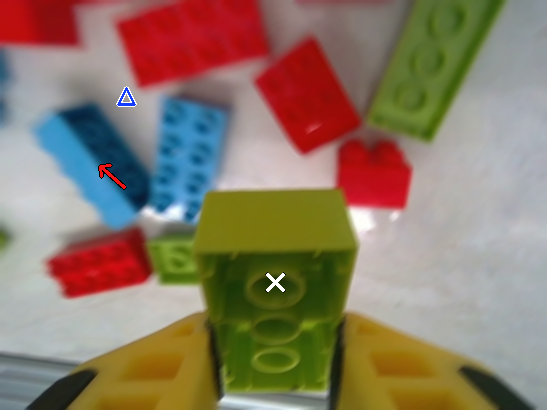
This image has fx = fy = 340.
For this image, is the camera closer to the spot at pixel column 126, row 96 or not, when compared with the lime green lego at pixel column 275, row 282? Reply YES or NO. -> NO
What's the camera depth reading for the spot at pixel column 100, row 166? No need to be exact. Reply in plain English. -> The depth is 6 inches.
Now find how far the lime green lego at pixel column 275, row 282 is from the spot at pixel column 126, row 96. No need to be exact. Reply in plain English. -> That's roughly 6 inches.
